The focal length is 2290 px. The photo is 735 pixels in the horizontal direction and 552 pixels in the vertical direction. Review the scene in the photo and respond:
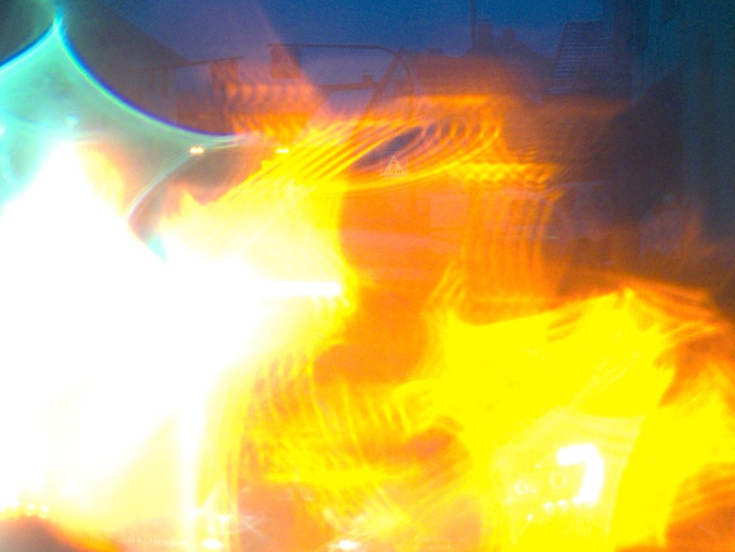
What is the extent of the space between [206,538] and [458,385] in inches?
26.9

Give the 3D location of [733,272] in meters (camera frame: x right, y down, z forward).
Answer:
(3.27, -0.03, 20.47)

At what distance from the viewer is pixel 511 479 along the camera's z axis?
5.26m

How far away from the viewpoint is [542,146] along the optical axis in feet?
210

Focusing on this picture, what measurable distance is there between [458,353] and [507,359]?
11 centimetres

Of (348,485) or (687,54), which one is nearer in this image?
(348,485)

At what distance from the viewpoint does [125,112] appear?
7258cm

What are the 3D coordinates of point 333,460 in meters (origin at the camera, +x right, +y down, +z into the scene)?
(-0.08, 0.42, 5.22)

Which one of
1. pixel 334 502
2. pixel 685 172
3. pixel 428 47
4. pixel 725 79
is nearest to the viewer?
pixel 334 502

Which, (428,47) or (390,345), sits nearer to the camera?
(390,345)

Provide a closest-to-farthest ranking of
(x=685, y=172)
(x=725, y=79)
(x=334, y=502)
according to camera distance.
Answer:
1. (x=334, y=502)
2. (x=725, y=79)
3. (x=685, y=172)

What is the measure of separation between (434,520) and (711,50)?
18778 millimetres

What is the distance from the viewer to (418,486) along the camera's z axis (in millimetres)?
5245

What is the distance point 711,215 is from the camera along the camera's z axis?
23871mm

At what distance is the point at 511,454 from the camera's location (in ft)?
17.3

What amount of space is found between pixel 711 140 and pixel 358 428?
18.7m

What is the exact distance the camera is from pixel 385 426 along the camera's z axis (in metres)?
5.22

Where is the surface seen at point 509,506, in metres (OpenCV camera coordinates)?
(0.33, 0.53, 5.27)

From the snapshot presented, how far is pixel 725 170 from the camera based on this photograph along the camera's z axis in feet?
74.8

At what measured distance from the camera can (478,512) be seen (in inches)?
206

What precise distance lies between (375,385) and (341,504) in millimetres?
280

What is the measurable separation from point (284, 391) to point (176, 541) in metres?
0.42

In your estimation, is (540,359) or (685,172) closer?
(540,359)
